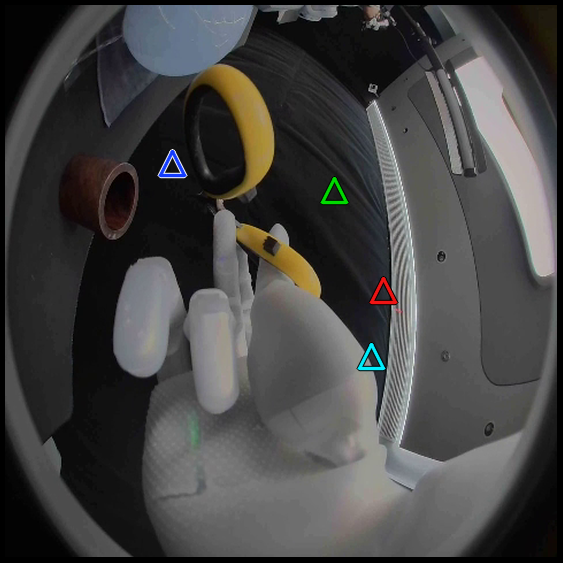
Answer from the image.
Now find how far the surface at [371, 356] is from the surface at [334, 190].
About 100.2 centimetres

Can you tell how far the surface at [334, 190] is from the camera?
About 99.7 centimetres

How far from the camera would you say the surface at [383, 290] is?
About 113.3 centimetres

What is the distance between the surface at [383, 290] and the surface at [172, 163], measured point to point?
About 159.8 centimetres

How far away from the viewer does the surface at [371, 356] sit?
About 95.8 centimetres

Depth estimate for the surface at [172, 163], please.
About 54.2 centimetres

